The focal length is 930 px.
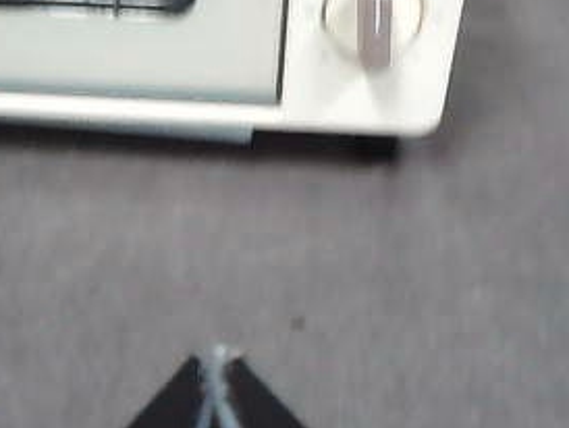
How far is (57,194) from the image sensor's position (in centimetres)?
36.6

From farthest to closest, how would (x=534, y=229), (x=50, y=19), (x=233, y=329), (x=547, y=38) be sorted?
(x=547, y=38) > (x=534, y=229) > (x=50, y=19) > (x=233, y=329)

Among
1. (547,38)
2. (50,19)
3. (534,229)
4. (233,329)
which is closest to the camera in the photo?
(233,329)

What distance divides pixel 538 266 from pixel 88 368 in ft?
0.56

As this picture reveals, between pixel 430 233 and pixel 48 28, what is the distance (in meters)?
0.17

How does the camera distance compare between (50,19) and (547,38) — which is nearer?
(50,19)

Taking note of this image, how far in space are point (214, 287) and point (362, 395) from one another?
6.8 cm

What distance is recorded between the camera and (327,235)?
1.178 ft

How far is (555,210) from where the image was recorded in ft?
1.27

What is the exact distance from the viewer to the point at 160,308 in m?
0.32

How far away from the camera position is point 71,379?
0.939 feet

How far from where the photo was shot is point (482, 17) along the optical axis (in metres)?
0.55

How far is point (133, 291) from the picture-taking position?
32.3cm

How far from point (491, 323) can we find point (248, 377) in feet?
0.72

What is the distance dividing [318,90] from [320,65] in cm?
1.1

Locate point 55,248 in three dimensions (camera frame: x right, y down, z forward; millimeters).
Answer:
(-84, 13, 339)

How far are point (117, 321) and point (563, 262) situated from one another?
0.550ft

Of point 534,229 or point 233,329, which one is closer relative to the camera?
point 233,329

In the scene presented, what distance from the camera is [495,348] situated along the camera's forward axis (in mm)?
316

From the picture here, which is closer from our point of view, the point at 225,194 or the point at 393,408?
the point at 393,408

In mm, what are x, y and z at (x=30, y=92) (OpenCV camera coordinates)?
(-101, -48, 365)

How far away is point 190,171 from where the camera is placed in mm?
389

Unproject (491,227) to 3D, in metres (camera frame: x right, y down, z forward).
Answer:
(0.081, 0.005, 0.374)
